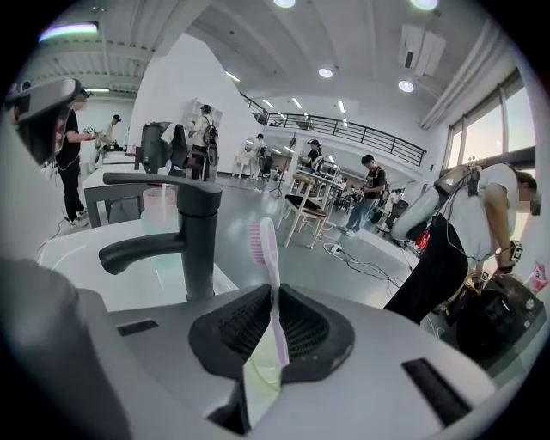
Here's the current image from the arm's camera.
Query: I'm checking: the spot at pixel x=218, y=241 further than 2.4 meters from the camera? True or false?
Result: false
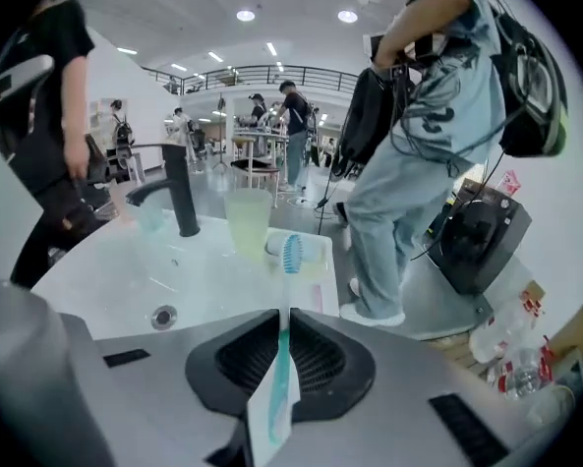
Query: I'm checking: the sink @ x=205, y=278 further than 0.4 meters from the camera? True or false?
Result: false
